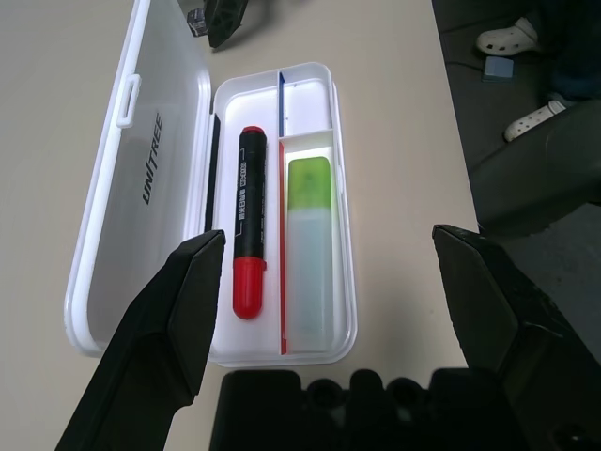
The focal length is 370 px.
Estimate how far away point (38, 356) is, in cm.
21.9
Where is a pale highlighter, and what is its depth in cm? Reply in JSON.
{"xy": [309, 244], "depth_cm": 21.8}
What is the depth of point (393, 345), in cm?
19.1
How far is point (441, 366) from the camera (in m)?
0.183
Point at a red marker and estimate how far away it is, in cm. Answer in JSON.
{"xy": [249, 216], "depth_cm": 22.4}
